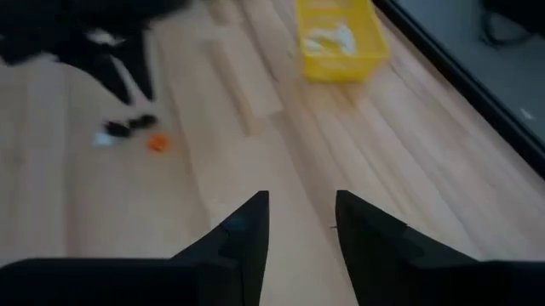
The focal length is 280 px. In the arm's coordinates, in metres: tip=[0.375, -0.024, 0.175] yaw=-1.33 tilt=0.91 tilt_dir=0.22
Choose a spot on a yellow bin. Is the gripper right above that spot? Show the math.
Yellow bin: pixel (343, 46)
Spot straight below the gripper: (280, 272)
Error right in the image ≈ 0.098 m
Error up in the image ≈ 0.325 m
Image right, in the arm's axes = (cos(yaw), sin(yaw)) = (cos(-1.33), sin(-1.33)) = (0.238, -0.971)
Image up, in the arm's axes = (-sin(yaw), cos(yaw)) = (0.971, 0.238)
Move = error right × image right + error up × image up = 0.098 × (0.238, -0.971) + 0.325 × (0.971, 0.238) = (0.339, -0.018) m
Target = tip + move = (0.375, -0.024) + (0.339, -0.018) = (0.714, -0.042) m
Length of the move = √(0.339² + (-0.018)²) = 0.339 m
Lined up (within 0.02 m)? 0.339 ≥ 0.02, so no
